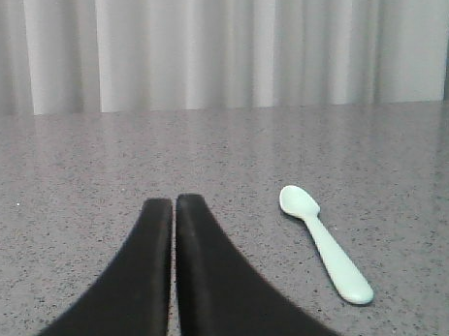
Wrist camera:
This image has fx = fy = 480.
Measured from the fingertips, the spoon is 0.327 metres away.
